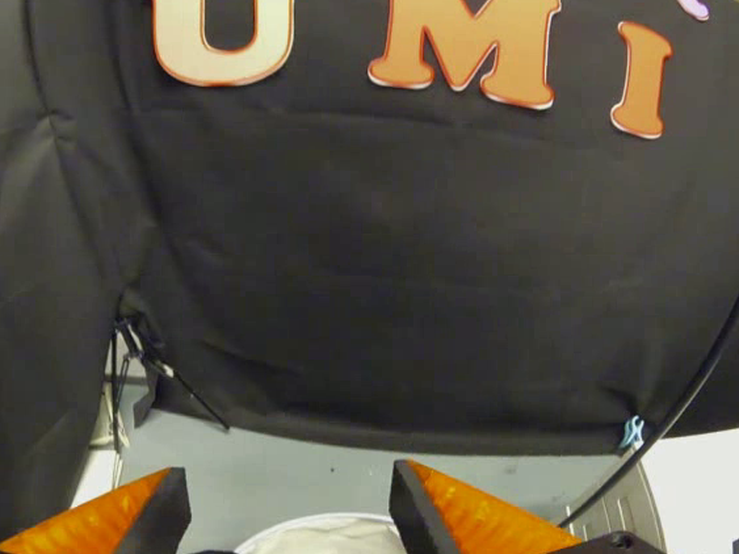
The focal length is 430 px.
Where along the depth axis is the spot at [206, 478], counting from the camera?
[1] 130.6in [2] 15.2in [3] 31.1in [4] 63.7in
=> [3]
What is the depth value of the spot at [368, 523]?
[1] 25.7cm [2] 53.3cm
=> [2]
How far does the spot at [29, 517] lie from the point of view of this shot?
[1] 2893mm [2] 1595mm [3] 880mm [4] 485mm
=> [4]
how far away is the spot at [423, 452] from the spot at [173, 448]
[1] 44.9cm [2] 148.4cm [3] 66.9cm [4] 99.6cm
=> [3]
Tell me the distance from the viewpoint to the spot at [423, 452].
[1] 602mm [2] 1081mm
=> [2]
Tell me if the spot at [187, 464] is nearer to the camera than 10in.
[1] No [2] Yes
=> [1]
